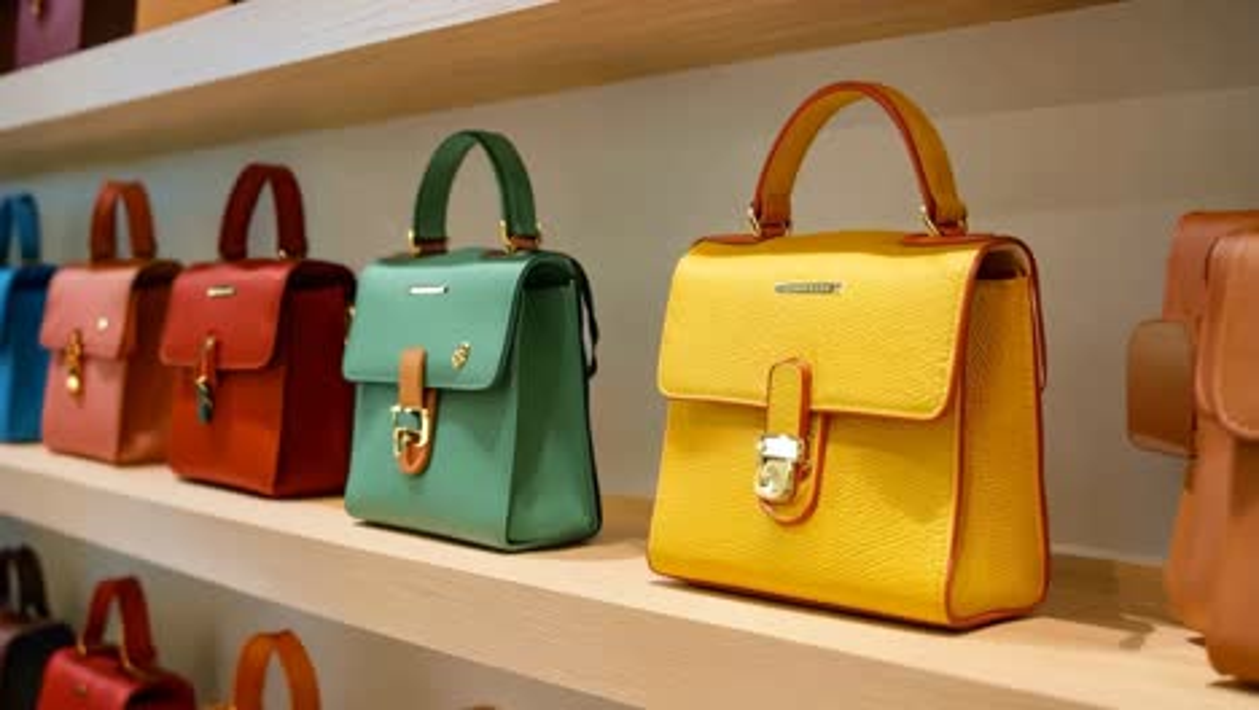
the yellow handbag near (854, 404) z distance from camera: 1.14 m
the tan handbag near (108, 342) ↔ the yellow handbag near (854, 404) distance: 0.83 m
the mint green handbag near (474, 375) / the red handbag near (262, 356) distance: 0.27 m
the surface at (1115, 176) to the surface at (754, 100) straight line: 0.30 m
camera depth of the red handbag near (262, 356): 1.54 m
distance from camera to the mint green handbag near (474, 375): 1.33 m
